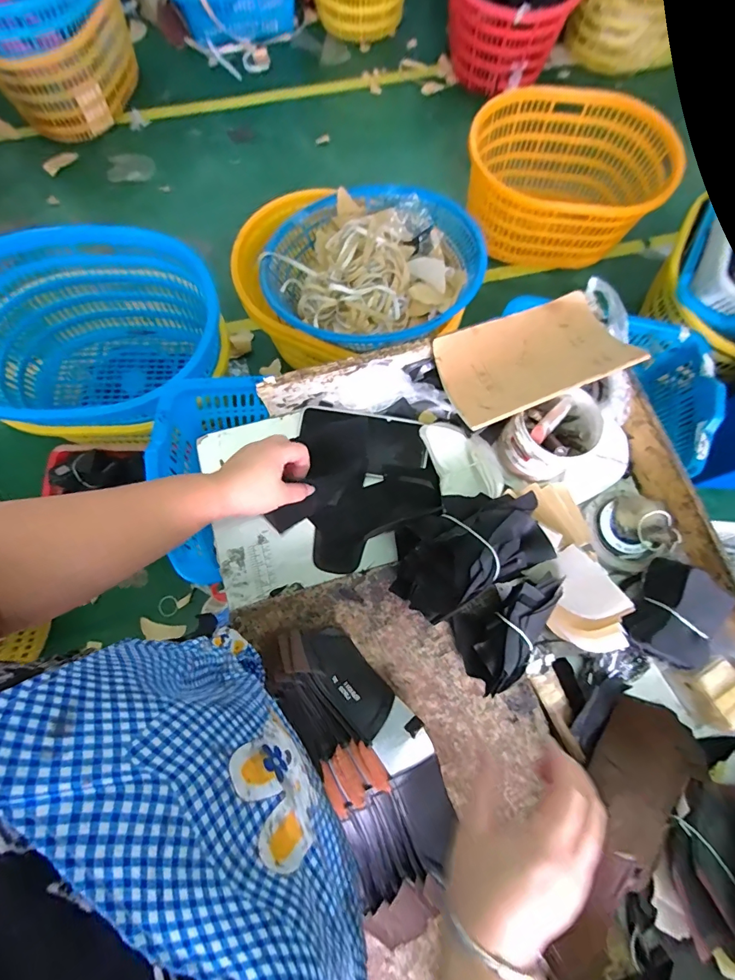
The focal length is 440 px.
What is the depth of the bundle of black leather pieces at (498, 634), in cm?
46.1
